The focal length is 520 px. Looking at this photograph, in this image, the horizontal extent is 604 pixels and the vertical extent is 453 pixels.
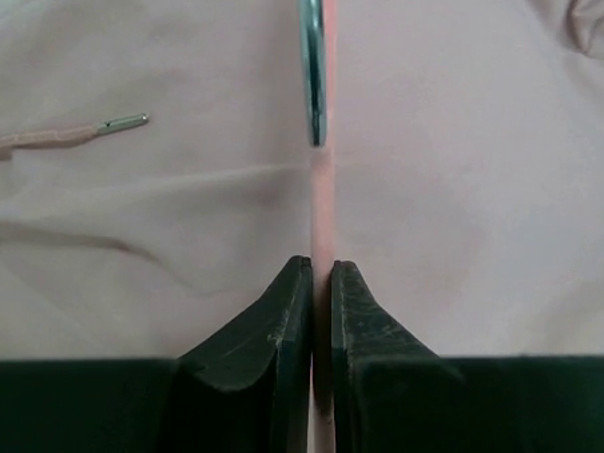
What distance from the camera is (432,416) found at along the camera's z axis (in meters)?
0.03

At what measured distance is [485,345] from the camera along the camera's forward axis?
8.86 inches

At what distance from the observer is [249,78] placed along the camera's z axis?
23.4 cm

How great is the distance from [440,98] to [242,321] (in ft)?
0.61

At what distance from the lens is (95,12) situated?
0.23m

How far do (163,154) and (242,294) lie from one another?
7.1cm

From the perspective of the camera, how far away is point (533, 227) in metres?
0.23

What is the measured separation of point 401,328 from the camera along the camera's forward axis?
0.09 m

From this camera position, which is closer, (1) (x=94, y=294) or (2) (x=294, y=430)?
(2) (x=294, y=430)

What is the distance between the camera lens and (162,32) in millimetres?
235

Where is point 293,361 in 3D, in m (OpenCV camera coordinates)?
(-0.001, 0.022, 0.087)

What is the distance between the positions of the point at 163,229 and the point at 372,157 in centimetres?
9.7

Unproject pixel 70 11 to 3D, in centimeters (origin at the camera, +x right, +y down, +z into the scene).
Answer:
(-10.2, -9.5, 23.5)

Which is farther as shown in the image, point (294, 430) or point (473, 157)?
point (473, 157)

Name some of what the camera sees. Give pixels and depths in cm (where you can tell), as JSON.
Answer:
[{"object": "trousers", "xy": [516, 151], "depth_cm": 24.0}, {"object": "thin pink hanger", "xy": [321, 205]}]

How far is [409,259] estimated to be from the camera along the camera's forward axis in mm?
225

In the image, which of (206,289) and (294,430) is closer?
(294,430)

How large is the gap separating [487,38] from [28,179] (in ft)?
0.73
